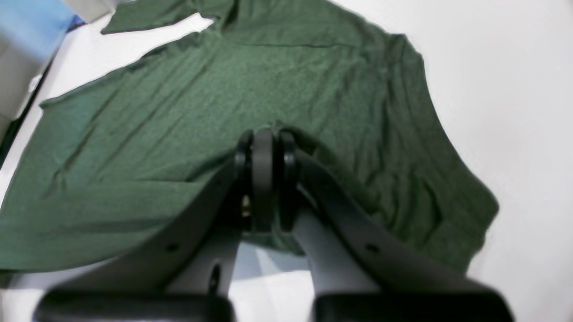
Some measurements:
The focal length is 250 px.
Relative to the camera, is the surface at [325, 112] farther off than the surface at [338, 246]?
Yep
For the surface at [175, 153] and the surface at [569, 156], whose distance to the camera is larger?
The surface at [175, 153]
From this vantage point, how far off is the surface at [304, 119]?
26.6 centimeters
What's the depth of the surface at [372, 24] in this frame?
29.7 centimeters
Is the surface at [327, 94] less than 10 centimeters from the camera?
Nope
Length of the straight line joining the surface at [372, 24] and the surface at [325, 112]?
13.4 centimeters
